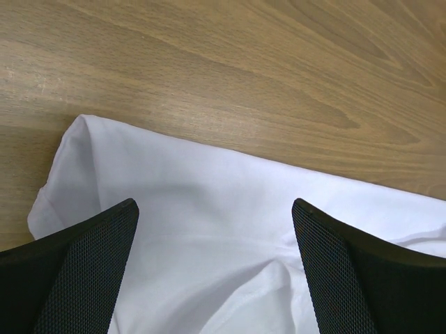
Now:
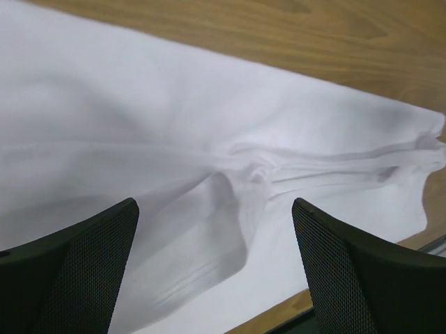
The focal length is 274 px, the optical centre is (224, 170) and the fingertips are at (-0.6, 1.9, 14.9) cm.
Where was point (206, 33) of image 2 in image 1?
[281, 147]
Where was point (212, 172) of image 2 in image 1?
[272, 260]
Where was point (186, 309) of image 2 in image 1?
out of view
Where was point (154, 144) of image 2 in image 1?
[234, 235]
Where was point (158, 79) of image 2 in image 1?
[244, 185]
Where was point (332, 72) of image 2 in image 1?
[370, 173]
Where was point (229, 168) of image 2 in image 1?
[286, 256]
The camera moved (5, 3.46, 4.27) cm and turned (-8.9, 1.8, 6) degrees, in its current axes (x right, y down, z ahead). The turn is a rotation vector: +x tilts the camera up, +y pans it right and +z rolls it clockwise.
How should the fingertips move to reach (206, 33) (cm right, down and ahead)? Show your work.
In image 1: (281, 147)
Lens distortion: small
Without the rotation = (281, 147) rotated by (8.9, -1.8, -6) degrees = (268, 98)
Shift in y = 98 - 33 = 65 px
Pixels from centre = 98 - 170 = -72 px
Depth = (focal length * move down - pixels from centre * move ahead) / shift = (274 * 3.46 - (-72) * 4.27) / 65 = (948.04 - (-307.44)) / 65 = 1255.48 / 65 = 19.3 cm
Right of the camera = (x - centre x) * depth / focal length = (206 - 224) * 19.3 / 274 = -1.3 cm
Down from the camera = (y - centre y) * depth / focal length = (33 - 170) * 19.3 / 274 = -9.7 cm
Offset = (right, down, depth) - fingertips = (-1.3, -9.7, 19.3) - (-0.6, 1.9, 14.9) = (-0.7, -11.6, 4.4) cm
If I closed now, would that point be between the fingertips? no
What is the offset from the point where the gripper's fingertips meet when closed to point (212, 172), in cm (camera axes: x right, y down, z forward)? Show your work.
In image 1: (272, 260)
Lens distortion: small
Without the rotation = (272, 260) rotated by (8.9, -1.8, -6) degrees = (268, 210)
Shift in x = 268 - 212 = 56 px
Pixels from centre = 268 - 224 = 44 px
Depth = (focal length * move right - pixels from centre * move ahead) / shift = (274 * 5 - 44 * 4.27) / 56 = (1370 - 187.88) / 56 = 1182.12 / 56 = 21.1 cm
Right of the camera = (x - centre x) * depth / focal length = (212 - 224) * 21.1 / 274 = -0.9 cm
Down from the camera = (y - centre y) * depth / focal length = (172 - 170) * 21.1 / 274 = 0.2 cm
Offset = (right, down, depth) - fingertips = (-0.9, 0.2, 21.1) - (-0.6, 1.9, 14.9) = (-0.3, -1.7, 6.2) cm
If I closed now, would that point be between the fingertips? no
